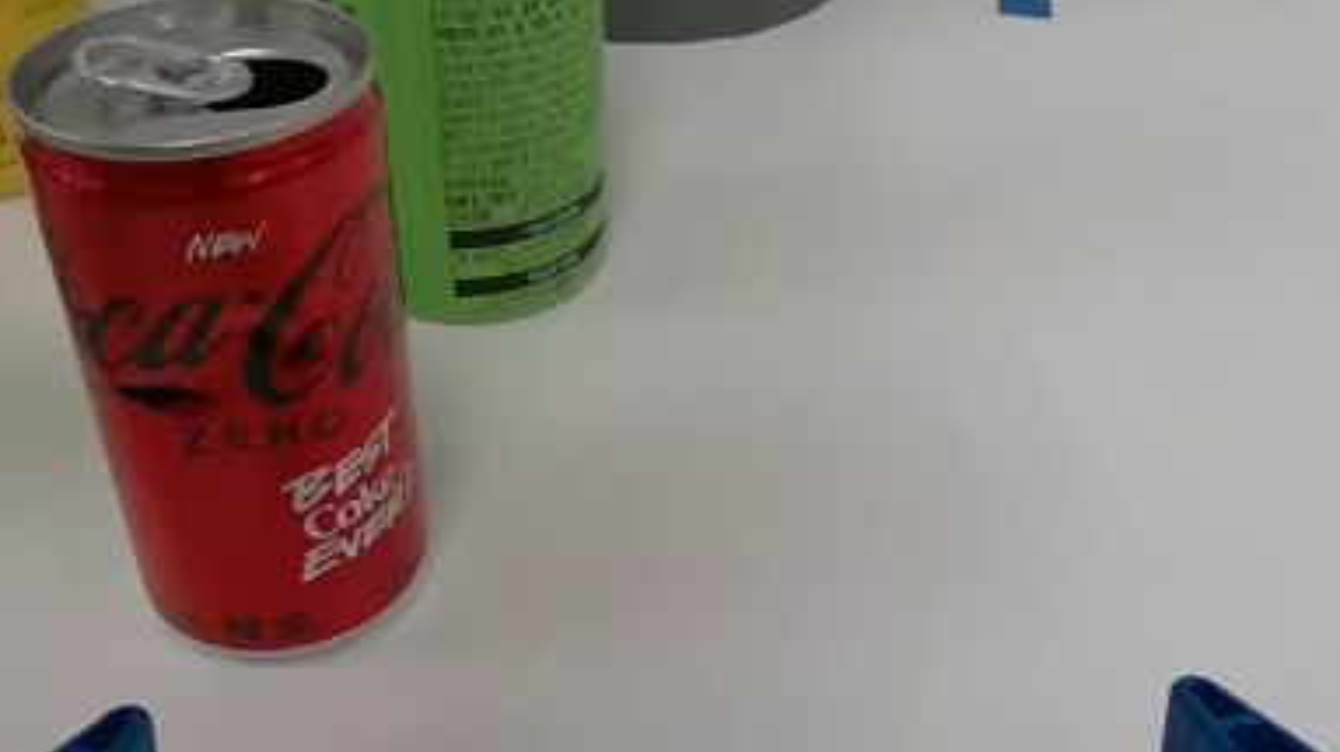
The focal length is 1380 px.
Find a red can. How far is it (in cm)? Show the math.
Pixel: (229, 334)
Edges: (79, 359), (399, 284)
Span in pixels = √((399 − 79)² + (359 − 284)²) = 329 px
Real span ≈ 5.0 cm
Depth = focal length × real span ÷ span in pixels = 1380 × 5.0 ÷ 329 = 21.0 cm
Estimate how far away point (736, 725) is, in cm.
23.5
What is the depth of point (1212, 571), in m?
0.266
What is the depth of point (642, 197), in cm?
37.6
